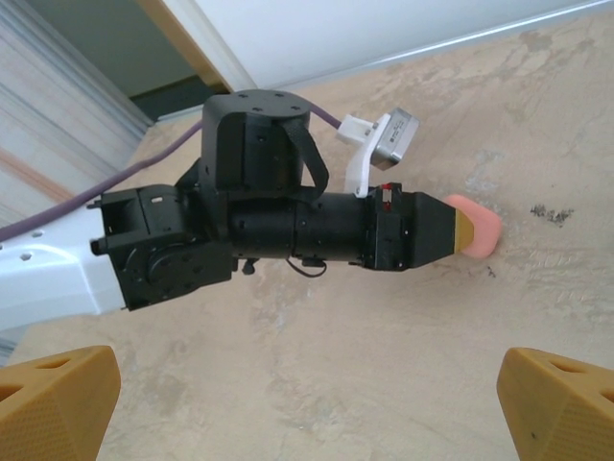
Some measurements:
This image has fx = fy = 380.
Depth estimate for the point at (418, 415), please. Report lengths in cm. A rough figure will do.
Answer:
30 cm
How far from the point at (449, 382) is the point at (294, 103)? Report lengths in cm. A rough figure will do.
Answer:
25 cm
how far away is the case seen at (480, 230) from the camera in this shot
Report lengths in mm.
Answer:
328 mm
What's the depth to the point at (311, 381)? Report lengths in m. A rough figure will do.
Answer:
0.36 m
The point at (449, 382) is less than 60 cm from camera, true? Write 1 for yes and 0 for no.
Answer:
1
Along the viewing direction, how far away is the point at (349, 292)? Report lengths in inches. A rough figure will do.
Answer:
15 in
